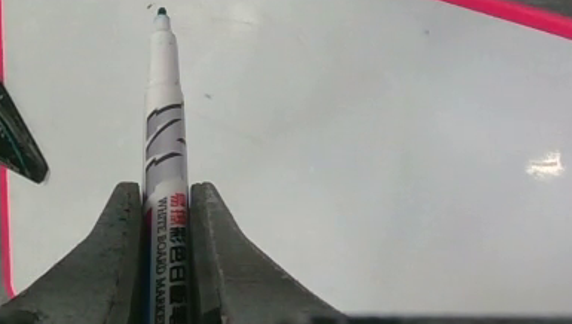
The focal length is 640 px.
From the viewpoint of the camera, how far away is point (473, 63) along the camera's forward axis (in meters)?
0.232

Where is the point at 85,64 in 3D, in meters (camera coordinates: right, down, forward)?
(-0.096, -0.047, 0.295)

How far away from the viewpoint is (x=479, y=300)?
28.3cm

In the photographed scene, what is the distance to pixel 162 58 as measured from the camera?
162 millimetres

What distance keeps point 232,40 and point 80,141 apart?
11.0 centimetres

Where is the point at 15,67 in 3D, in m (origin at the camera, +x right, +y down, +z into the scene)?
(-0.138, -0.048, 0.309)

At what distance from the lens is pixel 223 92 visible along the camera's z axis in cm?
27.5

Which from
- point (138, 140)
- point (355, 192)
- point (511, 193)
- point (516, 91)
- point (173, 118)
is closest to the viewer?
point (173, 118)

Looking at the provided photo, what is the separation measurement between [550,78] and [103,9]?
179 mm

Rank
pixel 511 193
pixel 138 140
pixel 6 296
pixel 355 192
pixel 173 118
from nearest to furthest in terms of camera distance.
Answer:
pixel 173 118, pixel 511 193, pixel 355 192, pixel 138 140, pixel 6 296

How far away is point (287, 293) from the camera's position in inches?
3.45

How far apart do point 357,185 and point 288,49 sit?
0.208 feet

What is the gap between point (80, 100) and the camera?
12.07 inches

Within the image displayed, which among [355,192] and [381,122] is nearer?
[381,122]

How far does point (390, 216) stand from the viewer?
0.276 meters

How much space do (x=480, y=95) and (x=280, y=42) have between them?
75 mm

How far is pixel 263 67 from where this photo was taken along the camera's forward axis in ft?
0.855

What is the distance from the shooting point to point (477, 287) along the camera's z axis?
280 millimetres

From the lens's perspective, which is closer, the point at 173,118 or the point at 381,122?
the point at 173,118

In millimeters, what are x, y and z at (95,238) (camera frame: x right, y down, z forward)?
(-32, 13, 105)

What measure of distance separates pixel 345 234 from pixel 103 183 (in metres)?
0.130
